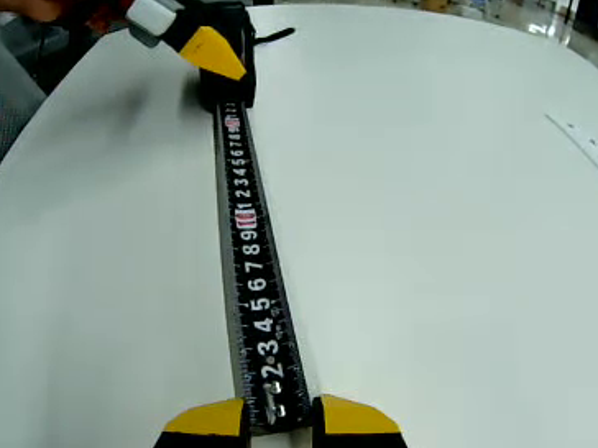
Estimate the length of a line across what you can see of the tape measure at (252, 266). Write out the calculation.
Physical span: about 2.5 cm
Edge pixels: (224, 273), (277, 261)
Apparent span = sqrt((277 - 224)^2 + (273 - 261)^2) = 54 px
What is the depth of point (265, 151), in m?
0.234
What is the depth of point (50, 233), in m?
0.186
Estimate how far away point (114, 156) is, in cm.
23.7
